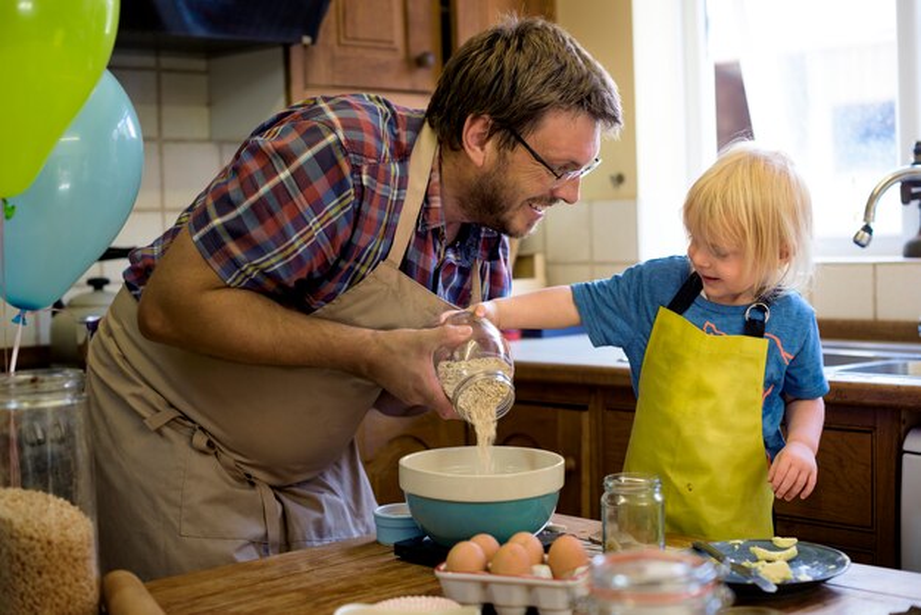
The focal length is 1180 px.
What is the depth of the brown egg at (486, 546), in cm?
112.2
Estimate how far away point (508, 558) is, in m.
1.072
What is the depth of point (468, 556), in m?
1.089
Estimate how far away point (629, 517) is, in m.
1.205
